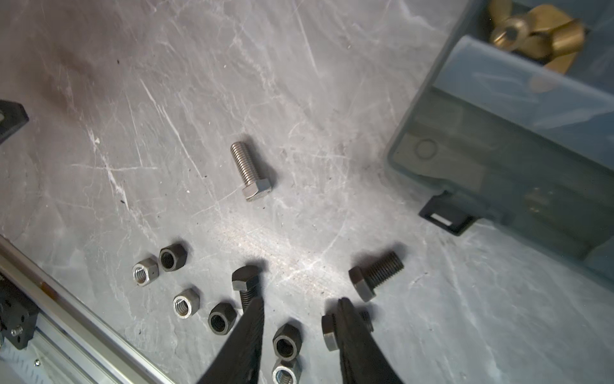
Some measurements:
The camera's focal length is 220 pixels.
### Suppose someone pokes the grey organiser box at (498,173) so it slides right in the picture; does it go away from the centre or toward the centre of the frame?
Away from the centre

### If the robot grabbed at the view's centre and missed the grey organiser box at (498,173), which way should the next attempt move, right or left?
Right

